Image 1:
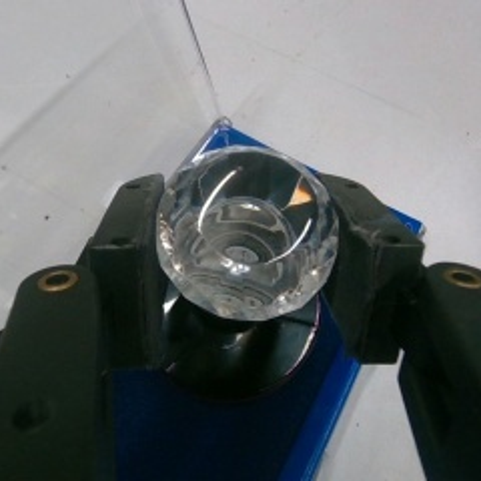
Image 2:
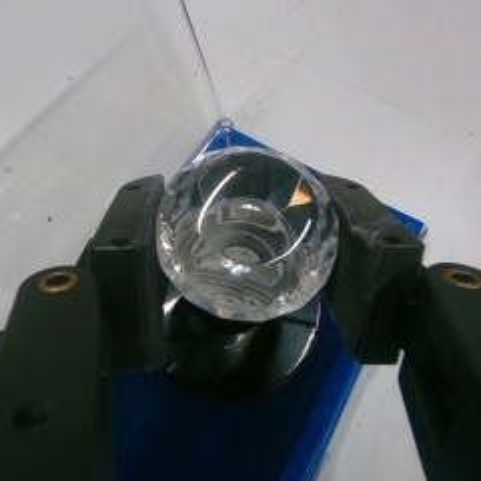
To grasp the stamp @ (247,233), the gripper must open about 35 mm.
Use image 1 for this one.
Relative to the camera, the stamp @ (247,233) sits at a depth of 84 mm.
